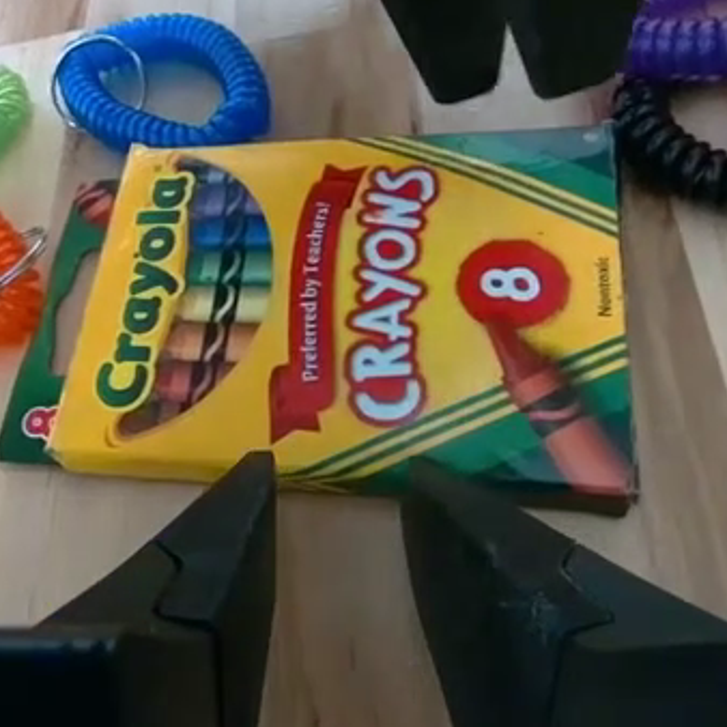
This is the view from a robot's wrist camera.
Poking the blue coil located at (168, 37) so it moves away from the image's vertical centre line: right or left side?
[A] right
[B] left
[A]
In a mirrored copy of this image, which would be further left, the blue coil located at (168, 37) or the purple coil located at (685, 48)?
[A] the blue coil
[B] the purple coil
[B]
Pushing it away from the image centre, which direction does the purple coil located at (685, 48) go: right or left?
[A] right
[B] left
[A]
